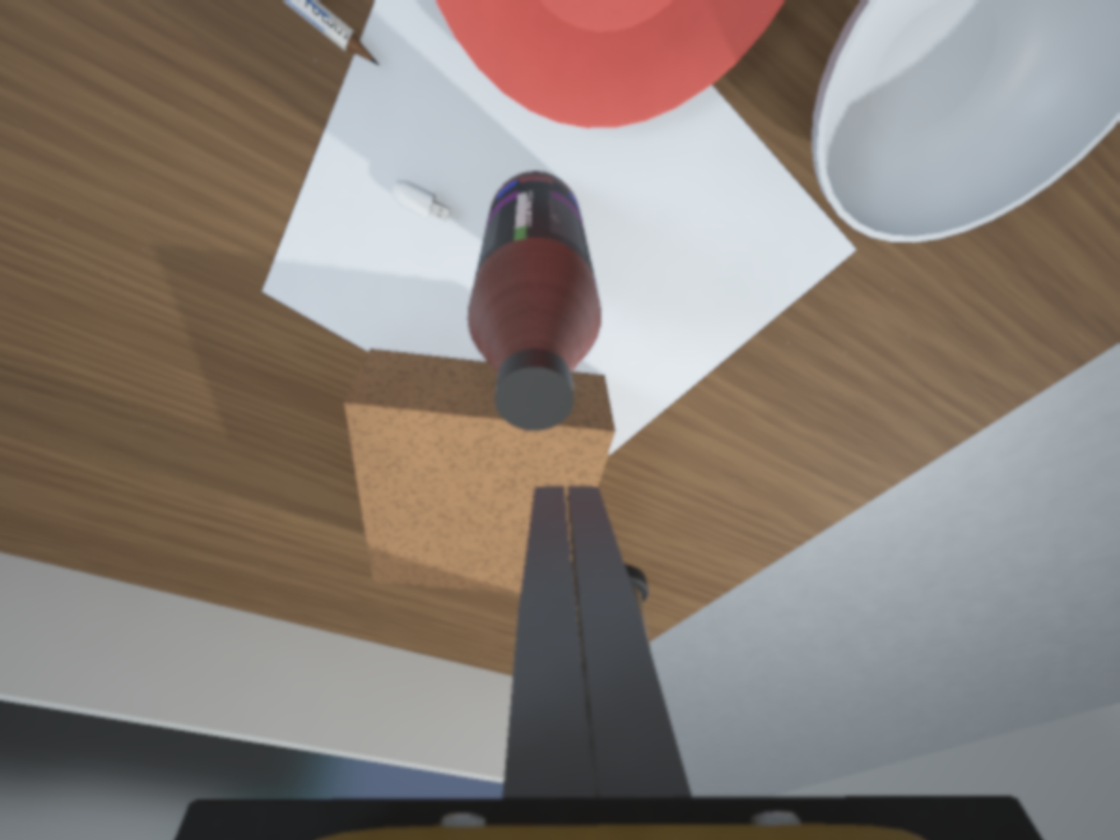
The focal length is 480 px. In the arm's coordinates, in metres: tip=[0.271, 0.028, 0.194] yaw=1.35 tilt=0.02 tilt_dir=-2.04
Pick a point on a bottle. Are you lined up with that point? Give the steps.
Bottle: at (533, 298)
Going straight down, the gripper lands at: (552, 290)
Gap right in the picture ≈ -0.008 m
Gap up in the picture ≈ -0.002 m
Picture right, in the arm's axes = (cos(yaw), sin(yaw)) = (cos(1.35), sin(1.35)) = (0.219, 0.976)
Picture up, in the arm's axes = (-sin(yaw), cos(yaw)) = (-0.976, 0.219)
Move = gap right × picture right + gap up × picture up = -0.008 × (0.219, 0.976) + (-0.002) × (-0.976, 0.219) = (0.000, -0.008) m
Target = tip + move = (0.271, 0.028) + (0.000, -0.008) = (0.271, 0.020) m
Distance to move = √(0.000² + (-0.008)²) = 0.008 m
Lined up (within 0.02 m)? 0.008 < 0.02, so yes
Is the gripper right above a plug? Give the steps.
Plug: at (419, 201)
Going straight down, the gripper lands at: (552, 290)
Gap right in the picture ≈ -0.082 m
Gap up in the picture ≈ -0.006 m (measured parallel to the ground, though from here the point appears above the landing spot)
Picture right, in the arm's axes = (cos(yaw), sin(yaw)) = (cos(1.35), sin(1.35)) = (0.219, 0.976)
Picture up, in the arm's axes = (-sin(yaw), cos(yaw)) = (-0.976, 0.219)
Move = gap right × picture right + gap up × picture up = -0.082 × (0.219, 0.976) + (-0.006) × (-0.976, 0.219) = (-0.012, -0.081) m
Target = tip + move = (0.271, 0.028) + (-0.012, -0.081) = (0.259, -0.053) m
Distance to move = √((-0.012)² + (-0.081)²) = 0.082 m
Lined up (within 0.02 m)? 0.082 ≥ 0.02, so no
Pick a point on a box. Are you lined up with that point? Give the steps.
Box: at (460, 468)
Going straight down, the gripper lands at: (552, 290)
Gap right in the picture ≈ -0.066 m
Gap up in the picture ≈ -0.186 m
Picture right, in the arm's axes = (cos(yaw), sin(yaw)) = (cos(1.35), sin(1.35)) = (0.219, 0.976)
Picture up, in the arm's axes = (-sin(yaw), cos(yaw)) = (-0.976, 0.219)
Move = gap right × picture right + gap up × picture up = -0.066 × (0.219, 0.976) + (-0.186) × (-0.976, 0.219) = (0.167, -0.105) m
Target = tip + move = (0.271, 0.028) + (0.167, -0.105) = (0.438, -0.077) m
Distance to move = √(0.167² + (-0.105)²) = 0.197 m
Lined up (within 0.02 m)? 0.197 ≥ 0.02, so no
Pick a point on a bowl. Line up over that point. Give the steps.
Bowl: at (960, 109)
Going straight down, the gripper lands at: (552, 290)
Gap right in the picture ≈ 0.237 m
Gap up in the picture ≈ 0.039 m
Picture right, in the arm's axes = (cos(yaw), sin(yaw)) = (cos(1.35), sin(1.35)) = (0.219, 0.976)
Picture up, in the arm's axes = (-sin(yaw), cos(yaw)) = (-0.976, 0.219)
Move = gap right × picture right + gap up × picture up = 0.237 × (0.219, 0.976) + 0.039 × (-0.976, 0.219) = (0.014, 0.240) m
Target = tip + move = (0.271, 0.028) + (0.014, 0.240) = (0.285, 0.268) m
Distance to move = √(0.014² + 0.240²) = 0.240 m
Lined up already (within 0.02 m)? 0.240 ≥ 0.02, so no
